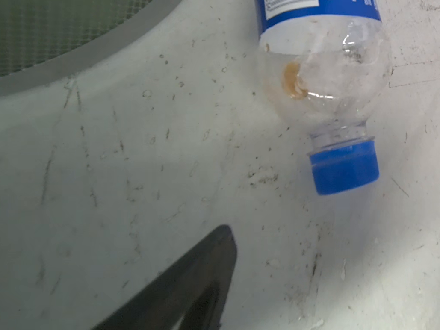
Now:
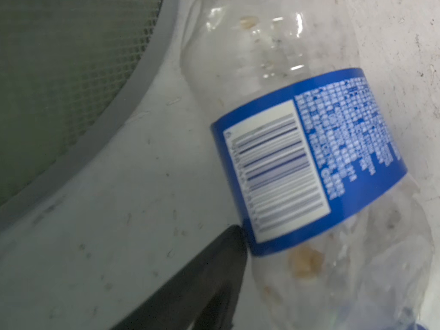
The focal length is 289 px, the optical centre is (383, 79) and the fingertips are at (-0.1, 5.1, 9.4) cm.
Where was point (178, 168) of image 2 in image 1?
[226, 15]
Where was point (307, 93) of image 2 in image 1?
out of view
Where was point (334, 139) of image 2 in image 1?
out of view
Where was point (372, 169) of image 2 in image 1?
out of view
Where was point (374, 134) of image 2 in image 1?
out of view
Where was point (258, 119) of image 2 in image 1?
out of view
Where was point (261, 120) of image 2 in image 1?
out of view
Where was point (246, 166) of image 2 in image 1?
out of view
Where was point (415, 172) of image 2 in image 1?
[405, 43]
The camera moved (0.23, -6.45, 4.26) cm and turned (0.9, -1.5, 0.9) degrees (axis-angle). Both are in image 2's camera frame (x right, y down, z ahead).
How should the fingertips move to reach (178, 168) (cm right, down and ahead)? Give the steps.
Match in image 1: (226, 15)
Lens distortion: small
Without the rotation = (226, 15) rotated by (-0.9, 1.5, -0.9) degrees = (235, 23)
Parallax in y = 23 - 168 = -145 px
Pixels from centre = 23 - 79 = -56 px
Depth = (focal length × move down - pixels from centre × move ahead) / parallax = (289 × (-6.45) - (-56) × 4.26) / (-145) = (-1864.05 - (-238.56)) / (-145) = -1625.49 / (-145) = 11.2 cm
Right of the camera ≈ -7.9 cm
Down from the camera ≈ 3.2 cm
From the fingertips = (right, down, depth) - fingertips = (-7.9, 3.2, 11.2) - (-0.1, 5.1, 9.4) = (-7.8, -1.9, 1.8) cm
Between the fingers? no
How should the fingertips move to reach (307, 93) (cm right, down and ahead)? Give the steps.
Match in image 1: out of view, so can't triangulate
Estimated depth ≈ 9.0 cm
Right of the camera = (x - centre x) × depth / focal length = (307 - 383) × 9.0 / 289 = -2.4 cm
Down from the camera = (y - centre y) × depth / focal length = (93 - 79) × 9.0 / 289 = 0.4 cm
From the fingertips = (right, down, depth) - fingertips = (-2.4, 0.4, 9.0) - (-0.1, 5.1, 9.4) = (-2.3, -4.7, -0.4) cm
Between the fingers? no
